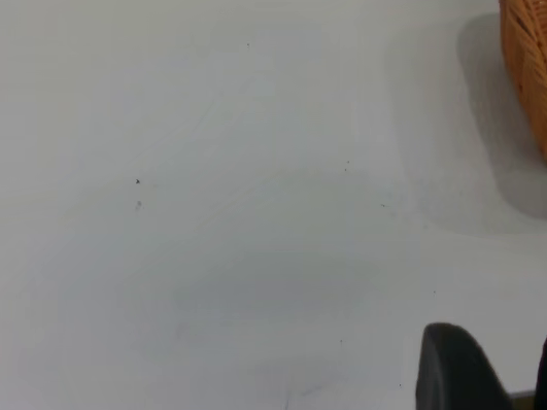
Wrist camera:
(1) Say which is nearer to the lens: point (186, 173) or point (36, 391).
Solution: point (36, 391)
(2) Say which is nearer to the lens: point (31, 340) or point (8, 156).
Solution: point (31, 340)
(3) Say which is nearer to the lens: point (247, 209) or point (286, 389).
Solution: point (286, 389)
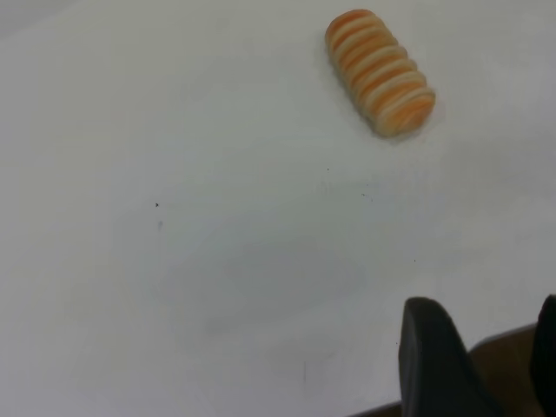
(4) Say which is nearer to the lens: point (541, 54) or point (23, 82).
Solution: point (541, 54)
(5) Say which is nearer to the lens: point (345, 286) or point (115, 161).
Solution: point (345, 286)
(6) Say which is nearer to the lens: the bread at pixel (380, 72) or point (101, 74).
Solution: the bread at pixel (380, 72)
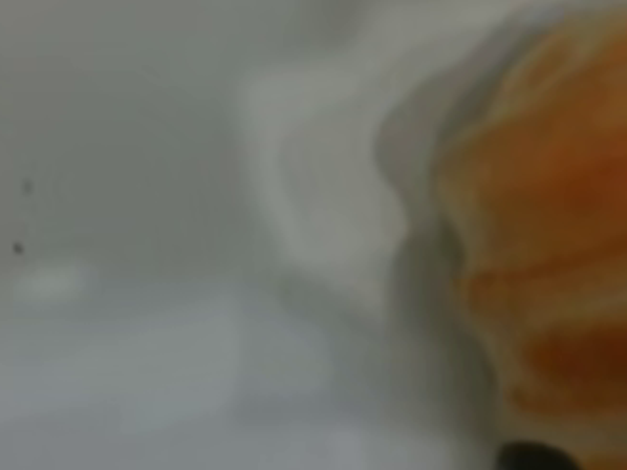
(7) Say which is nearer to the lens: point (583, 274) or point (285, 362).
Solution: point (583, 274)
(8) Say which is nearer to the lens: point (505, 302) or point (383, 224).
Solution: point (505, 302)
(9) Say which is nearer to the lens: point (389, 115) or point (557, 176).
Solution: point (557, 176)
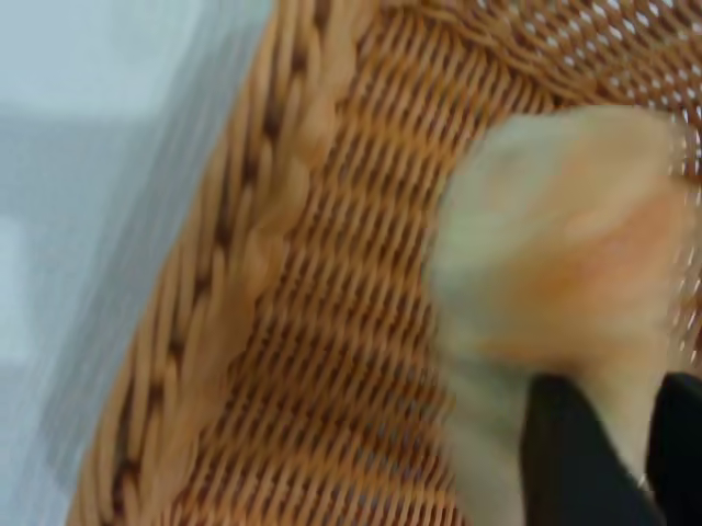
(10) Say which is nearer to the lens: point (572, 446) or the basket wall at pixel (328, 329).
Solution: point (572, 446)
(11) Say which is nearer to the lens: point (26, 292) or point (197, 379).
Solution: point (197, 379)
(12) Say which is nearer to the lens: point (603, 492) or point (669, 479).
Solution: point (603, 492)
